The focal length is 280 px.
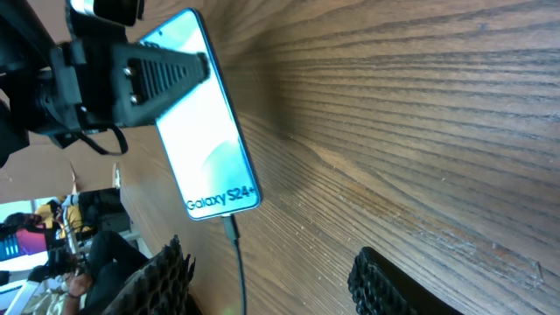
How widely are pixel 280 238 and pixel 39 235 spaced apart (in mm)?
2047

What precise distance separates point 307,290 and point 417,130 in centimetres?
18.7

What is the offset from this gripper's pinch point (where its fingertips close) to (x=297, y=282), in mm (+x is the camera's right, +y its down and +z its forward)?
(21, 93, 192)

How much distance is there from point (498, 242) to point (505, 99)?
8.0cm

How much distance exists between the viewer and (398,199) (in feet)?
0.657

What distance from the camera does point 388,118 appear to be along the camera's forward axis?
19.9cm

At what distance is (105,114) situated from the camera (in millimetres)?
216

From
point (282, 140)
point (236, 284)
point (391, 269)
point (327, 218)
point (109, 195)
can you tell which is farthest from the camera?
point (109, 195)

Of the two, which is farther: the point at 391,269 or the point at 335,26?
the point at 335,26

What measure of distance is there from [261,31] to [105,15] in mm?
137

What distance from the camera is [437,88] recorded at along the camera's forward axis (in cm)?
17.4

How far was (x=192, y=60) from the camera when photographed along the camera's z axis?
20.1cm

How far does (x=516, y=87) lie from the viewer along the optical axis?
0.147m

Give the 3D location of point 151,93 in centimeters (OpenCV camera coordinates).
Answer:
(-9.4, -4.7, 21.2)

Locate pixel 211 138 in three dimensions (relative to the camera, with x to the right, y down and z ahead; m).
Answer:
(-0.051, -0.013, 0.218)

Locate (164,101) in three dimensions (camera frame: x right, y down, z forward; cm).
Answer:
(-8.4, -4.1, 21.0)

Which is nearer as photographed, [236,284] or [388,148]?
[388,148]

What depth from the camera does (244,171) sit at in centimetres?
21.4

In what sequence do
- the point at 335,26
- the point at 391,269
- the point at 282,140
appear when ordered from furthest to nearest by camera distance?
1. the point at 282,140
2. the point at 335,26
3. the point at 391,269

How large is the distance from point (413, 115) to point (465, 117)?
3.0 cm

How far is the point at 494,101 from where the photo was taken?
0.154 metres

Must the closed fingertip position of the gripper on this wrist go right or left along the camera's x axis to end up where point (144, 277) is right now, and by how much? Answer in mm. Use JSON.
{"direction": "left", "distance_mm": 32}

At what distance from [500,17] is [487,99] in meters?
0.042

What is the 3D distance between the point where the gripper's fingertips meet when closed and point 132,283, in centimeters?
4.4

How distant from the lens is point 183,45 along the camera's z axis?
0.687ft

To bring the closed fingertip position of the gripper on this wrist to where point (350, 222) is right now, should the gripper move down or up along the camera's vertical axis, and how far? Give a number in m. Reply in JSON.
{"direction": "down", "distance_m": 0.020}
